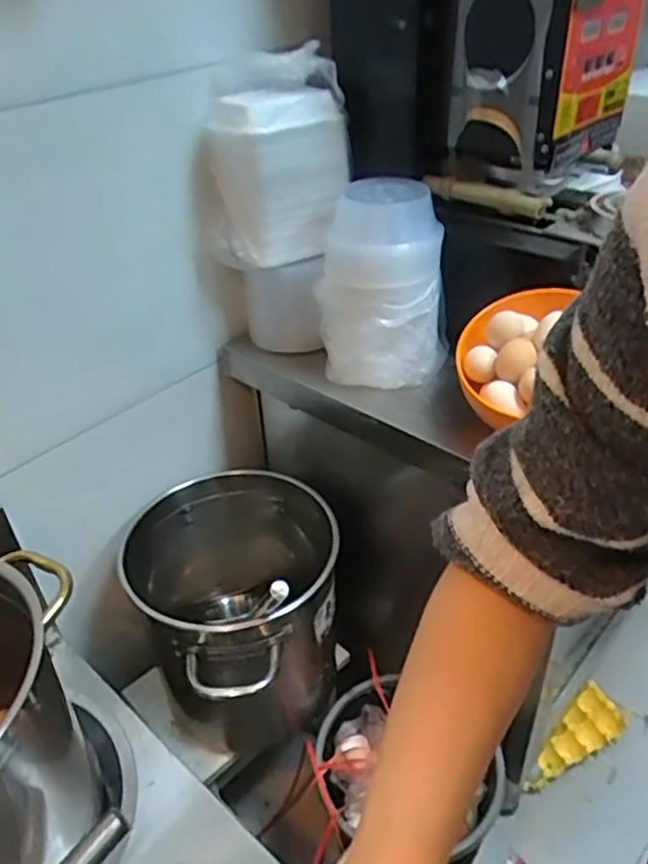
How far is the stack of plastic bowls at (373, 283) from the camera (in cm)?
90.2
